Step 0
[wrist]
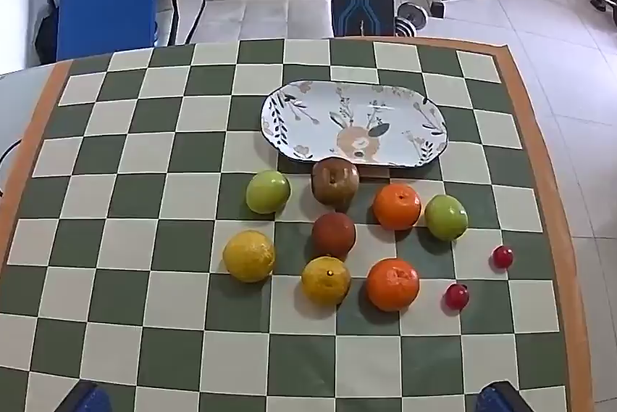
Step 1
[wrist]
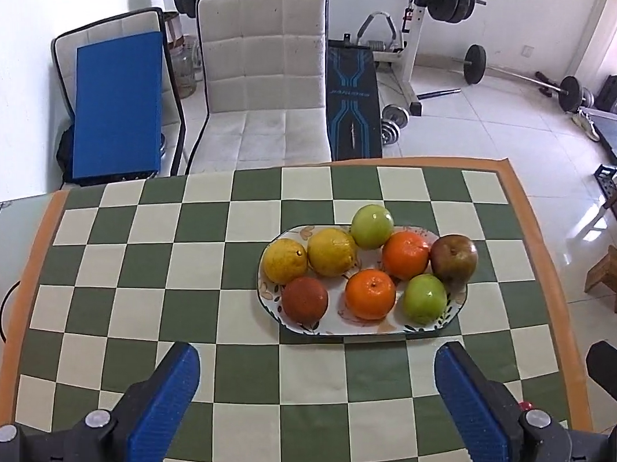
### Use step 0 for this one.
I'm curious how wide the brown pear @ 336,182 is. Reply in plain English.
61 millimeters or so.

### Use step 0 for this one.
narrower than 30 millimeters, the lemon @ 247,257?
no

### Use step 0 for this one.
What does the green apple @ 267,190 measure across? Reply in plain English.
56 millimeters, roughly.

